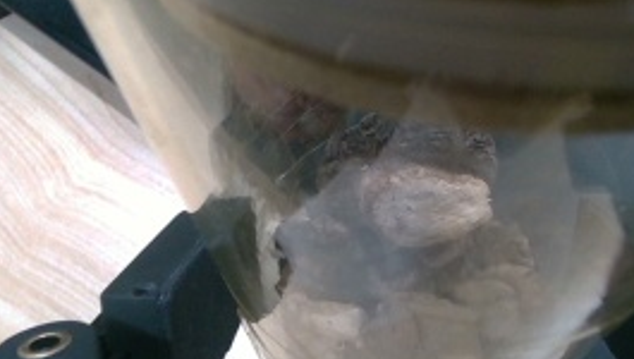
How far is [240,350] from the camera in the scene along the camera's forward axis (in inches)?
7.33

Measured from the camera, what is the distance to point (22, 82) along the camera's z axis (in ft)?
0.896

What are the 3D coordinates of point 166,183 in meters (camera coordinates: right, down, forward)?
(-0.064, 0.002, 0.231)

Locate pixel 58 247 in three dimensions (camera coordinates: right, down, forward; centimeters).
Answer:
(-10.2, 2.7, 21.7)

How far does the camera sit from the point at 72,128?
25.4 cm

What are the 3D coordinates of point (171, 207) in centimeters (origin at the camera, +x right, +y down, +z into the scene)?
(-6.0, 1.2, 22.4)

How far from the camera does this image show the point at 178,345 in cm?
7.2

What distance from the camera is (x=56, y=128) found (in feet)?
0.834

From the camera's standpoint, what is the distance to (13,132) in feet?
0.832

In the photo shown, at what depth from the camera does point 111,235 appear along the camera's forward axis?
21.8 centimetres

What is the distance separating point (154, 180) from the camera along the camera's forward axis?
233 millimetres

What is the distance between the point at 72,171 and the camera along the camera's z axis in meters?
0.239
